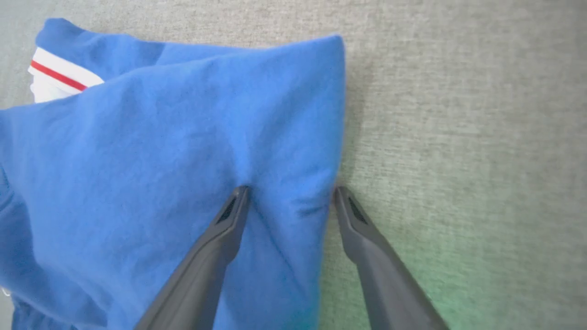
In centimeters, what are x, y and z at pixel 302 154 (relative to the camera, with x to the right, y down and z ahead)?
(0.4, -0.4, 9.2)

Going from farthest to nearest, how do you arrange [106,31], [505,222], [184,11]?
[106,31] → [184,11] → [505,222]

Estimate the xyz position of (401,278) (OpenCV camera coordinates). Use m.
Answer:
(0.030, 0.031, 0.061)

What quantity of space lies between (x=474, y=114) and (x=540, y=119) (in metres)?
0.022

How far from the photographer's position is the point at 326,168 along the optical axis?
91 mm

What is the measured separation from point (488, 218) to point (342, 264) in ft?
0.186

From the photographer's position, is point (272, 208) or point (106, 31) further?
point (106, 31)

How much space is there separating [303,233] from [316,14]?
102 mm

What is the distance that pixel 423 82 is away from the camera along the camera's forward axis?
0.294 ft

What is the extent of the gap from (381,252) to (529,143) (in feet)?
0.223

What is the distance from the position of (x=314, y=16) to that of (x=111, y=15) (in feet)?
0.524

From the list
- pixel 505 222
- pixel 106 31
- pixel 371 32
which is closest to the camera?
pixel 505 222

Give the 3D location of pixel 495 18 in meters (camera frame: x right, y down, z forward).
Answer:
(0.081, -0.058, 0.085)

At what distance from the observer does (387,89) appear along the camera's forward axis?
9.4cm

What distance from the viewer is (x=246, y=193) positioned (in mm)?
100

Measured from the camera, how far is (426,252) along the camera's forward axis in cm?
8.4

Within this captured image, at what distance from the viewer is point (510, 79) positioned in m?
0.081

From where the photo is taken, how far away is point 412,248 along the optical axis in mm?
86

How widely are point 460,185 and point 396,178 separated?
0.022m

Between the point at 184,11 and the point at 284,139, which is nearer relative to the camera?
the point at 284,139

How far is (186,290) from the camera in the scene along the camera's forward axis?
6.0cm

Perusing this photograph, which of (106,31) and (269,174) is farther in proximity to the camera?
(106,31)

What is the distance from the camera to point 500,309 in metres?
0.076
